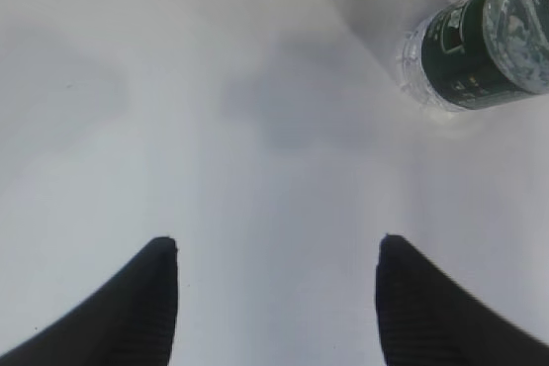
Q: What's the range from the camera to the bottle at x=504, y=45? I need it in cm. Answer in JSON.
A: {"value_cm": 19.3}
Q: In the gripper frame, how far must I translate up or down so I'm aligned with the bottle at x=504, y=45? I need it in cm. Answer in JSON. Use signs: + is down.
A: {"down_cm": -4.0}
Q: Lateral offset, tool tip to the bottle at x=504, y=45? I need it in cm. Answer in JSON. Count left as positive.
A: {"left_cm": -9.0}
